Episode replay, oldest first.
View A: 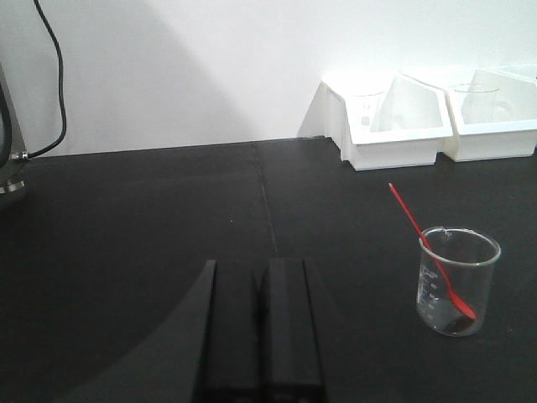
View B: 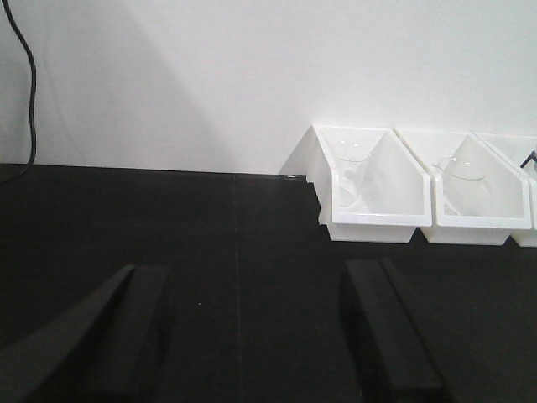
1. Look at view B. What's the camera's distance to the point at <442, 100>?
30.0 inches.
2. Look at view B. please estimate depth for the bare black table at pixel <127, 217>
26.0 inches.
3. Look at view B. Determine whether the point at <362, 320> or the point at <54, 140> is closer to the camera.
The point at <362, 320>.
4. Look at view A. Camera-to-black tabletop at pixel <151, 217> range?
21.7 inches.
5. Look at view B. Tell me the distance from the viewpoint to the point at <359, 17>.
26.5 inches.
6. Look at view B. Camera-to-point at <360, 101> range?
29.6 inches.
